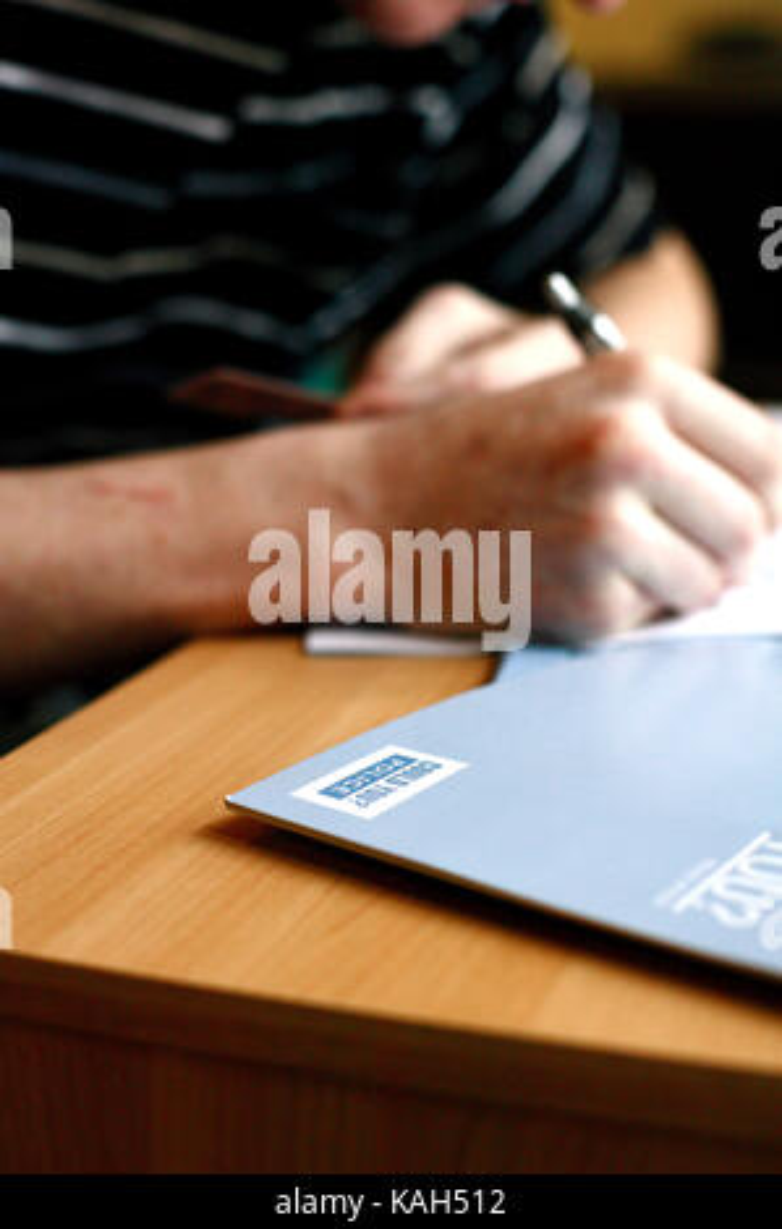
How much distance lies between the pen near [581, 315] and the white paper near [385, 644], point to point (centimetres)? 15.6 centimetres
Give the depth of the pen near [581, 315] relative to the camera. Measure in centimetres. 65.1 centimetres
